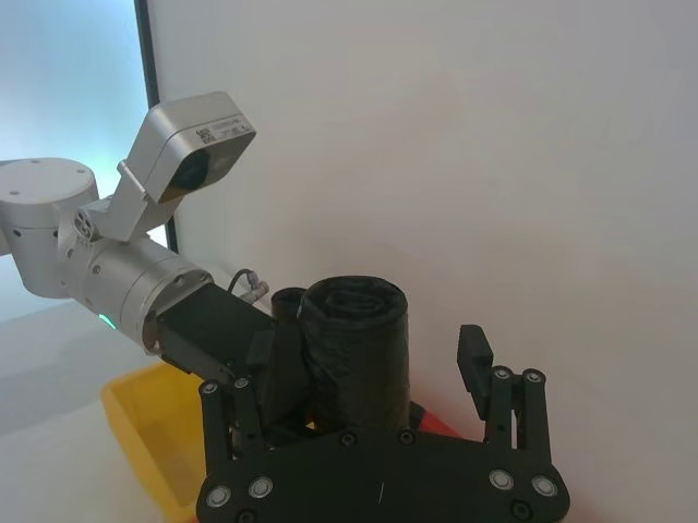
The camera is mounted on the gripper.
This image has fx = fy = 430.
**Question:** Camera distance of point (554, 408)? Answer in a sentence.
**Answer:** From where the picture was taken, point (554, 408) is about 34.7 centimeters away.

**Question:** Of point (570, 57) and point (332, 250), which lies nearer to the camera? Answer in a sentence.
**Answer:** Looking at point (570, 57) and point (332, 250), the camera sits closer to point (570, 57).

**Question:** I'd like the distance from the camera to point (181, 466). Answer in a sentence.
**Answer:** Relative to the camera, point (181, 466) sits at a depth of 42.2 centimeters.

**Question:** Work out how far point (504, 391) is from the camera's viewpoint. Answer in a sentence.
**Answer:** In this image, the depth of point (504, 391) is roughly 14.2 centimeters.

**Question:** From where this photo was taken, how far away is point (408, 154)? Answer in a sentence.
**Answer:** The camera is separated from point (408, 154) by 39.7 centimeters.

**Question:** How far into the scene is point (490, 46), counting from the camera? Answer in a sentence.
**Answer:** Measured from the camera, point (490, 46) is 31.4 centimeters away.

